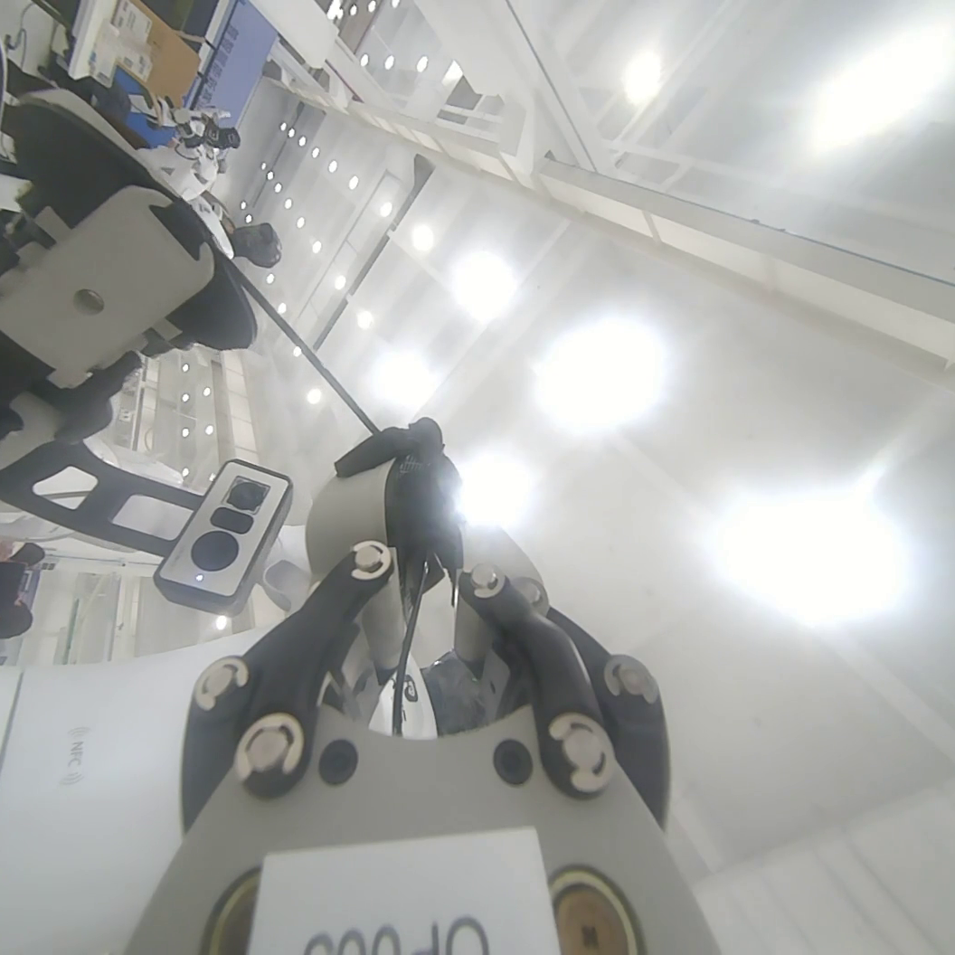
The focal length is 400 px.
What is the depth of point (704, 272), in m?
4.032
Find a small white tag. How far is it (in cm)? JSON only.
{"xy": [476, 893], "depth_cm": 5.0}
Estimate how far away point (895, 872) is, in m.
3.089
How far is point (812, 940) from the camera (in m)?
3.272
